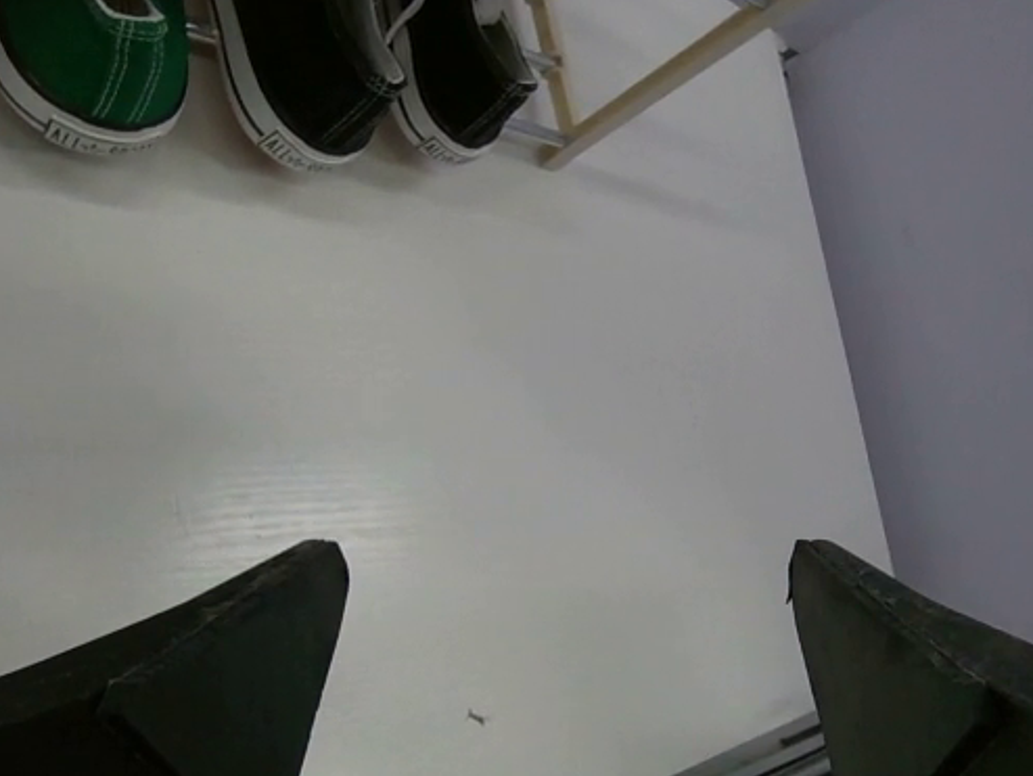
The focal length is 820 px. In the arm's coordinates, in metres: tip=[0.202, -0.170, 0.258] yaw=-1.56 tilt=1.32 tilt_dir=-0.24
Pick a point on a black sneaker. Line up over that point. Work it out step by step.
Black sneaker: pixel (314, 78)
Spot straight below the gripper: (135, 660)
Error right in the picture ~ 0.009 m
Error up in the picture ~ 0.241 m
Picture right, in the arm's axes = (cos(yaw), sin(yaw)) = (cos(-1.56), sin(-1.56)) = (0.011, -1.000)
Picture up, in the arm's axes = (-sin(yaw), cos(yaw)) = (1.000, 0.011)
Move = error right * picture right + error up * picture up = 0.009 * (0.011, -1.000) + 0.241 * (1.000, 0.011) = (0.241, -0.006) m
Goal = tip + move = (0.202, -0.170) + (0.241, -0.006) = (0.443, -0.176) m
Length of the move = sqrt(0.241**2 + (-0.006)**2) = 0.241 m
Lined up already (within 0.02 m)? 0.241 >= 0.02, so no
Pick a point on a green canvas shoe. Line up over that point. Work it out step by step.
Green canvas shoe: pixel (82, 30)
Spot straight below the gripper: (135, 660)
Error right in the picture ~ -0.076 m
Error up in the picture ~ 0.197 m
Picture right, in the arm's axes = (cos(yaw), sin(yaw)) = (cos(-1.56), sin(-1.56)) = (0.011, -1.000)
Picture up, in the arm's axes = (-sin(yaw), cos(yaw)) = (1.000, 0.011)
Move = error right * picture right + error up * picture up = -0.076 * (0.011, -1.000) + 0.197 * (1.000, 0.011) = (0.196, 0.078) m
Goal = tip + move = (0.202, -0.170) + (0.196, 0.078) = (0.398, -0.092) m
Length of the move = sqrt(0.196**2 + 0.078**2) = 0.211 m
Lined up already (within 0.02 m)? 0.211 >= 0.02, so no
